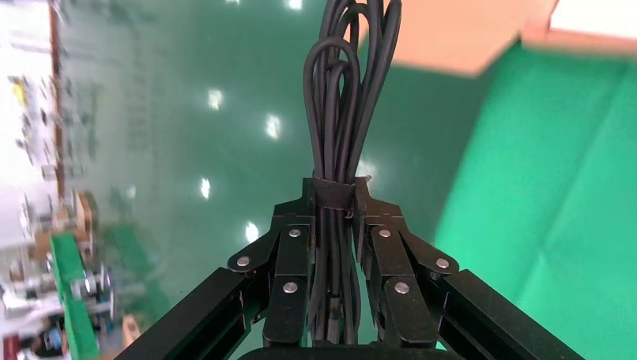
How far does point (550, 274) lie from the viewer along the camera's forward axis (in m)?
0.364

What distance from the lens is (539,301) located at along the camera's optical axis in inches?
14.76

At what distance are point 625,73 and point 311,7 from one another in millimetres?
426

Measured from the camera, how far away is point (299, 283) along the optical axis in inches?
3.81

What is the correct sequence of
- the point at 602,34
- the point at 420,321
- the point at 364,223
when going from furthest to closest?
1. the point at 602,34
2. the point at 364,223
3. the point at 420,321

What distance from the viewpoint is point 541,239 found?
14.41 inches

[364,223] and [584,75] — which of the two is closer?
[364,223]

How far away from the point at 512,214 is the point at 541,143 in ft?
0.272

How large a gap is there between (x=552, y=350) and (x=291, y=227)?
0.082m

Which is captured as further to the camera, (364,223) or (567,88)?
(567,88)

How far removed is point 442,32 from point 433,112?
9.4cm

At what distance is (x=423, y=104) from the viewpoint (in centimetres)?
44.4

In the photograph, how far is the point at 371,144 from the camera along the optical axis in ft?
1.677

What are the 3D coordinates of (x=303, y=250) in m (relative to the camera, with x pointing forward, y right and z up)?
(0.112, -0.005, -0.023)

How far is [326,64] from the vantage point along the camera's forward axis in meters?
0.147

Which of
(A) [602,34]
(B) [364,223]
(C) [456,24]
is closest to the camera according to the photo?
(B) [364,223]

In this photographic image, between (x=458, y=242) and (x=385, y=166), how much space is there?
0.143 m

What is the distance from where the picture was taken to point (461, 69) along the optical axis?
40.4 centimetres

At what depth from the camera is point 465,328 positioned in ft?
0.314

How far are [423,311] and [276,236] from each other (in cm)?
5.7

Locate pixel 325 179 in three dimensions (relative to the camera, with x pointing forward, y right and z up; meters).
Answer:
(0.155, 0.003, 0.000)

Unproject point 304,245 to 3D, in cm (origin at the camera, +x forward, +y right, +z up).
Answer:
(11.4, -0.5, -2.2)

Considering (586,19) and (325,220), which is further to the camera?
(586,19)
